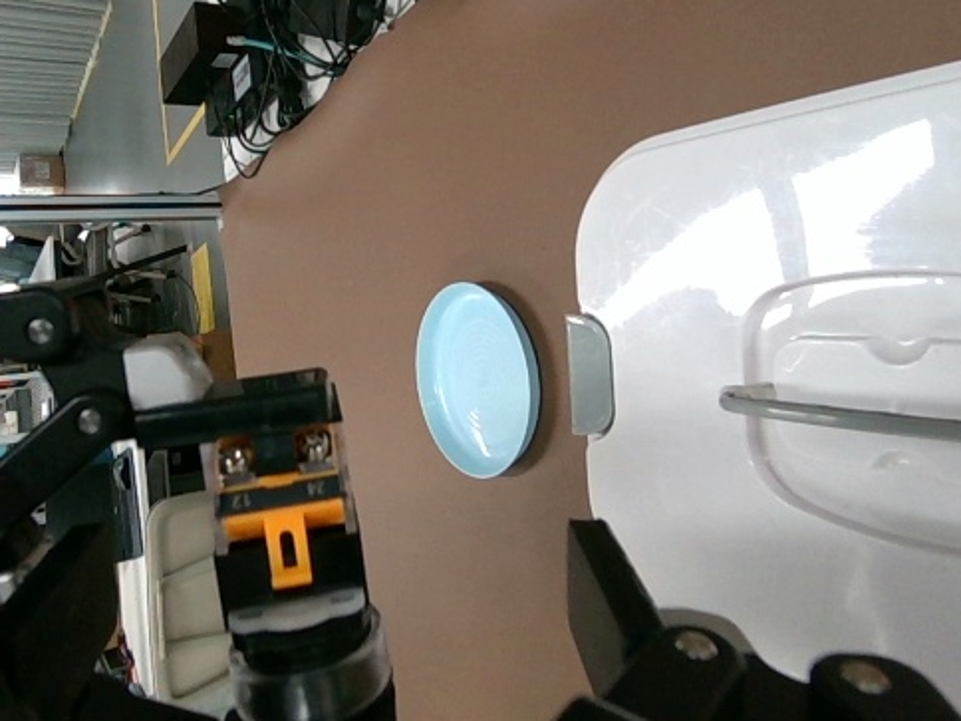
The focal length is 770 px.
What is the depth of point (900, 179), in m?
0.272
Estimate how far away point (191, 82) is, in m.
1.225
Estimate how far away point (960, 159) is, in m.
0.255
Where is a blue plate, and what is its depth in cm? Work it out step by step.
Pixel: (477, 360)
Edge pixels: (464, 282), (491, 475)
Size in pixels = √((491 − 464)² + (475 − 282)²) = 195 px
Actual size ≈ 18.0 cm
Distance = focal length × actual size / size in pixels = 770 × 18.0 / 195 = 71.1 cm
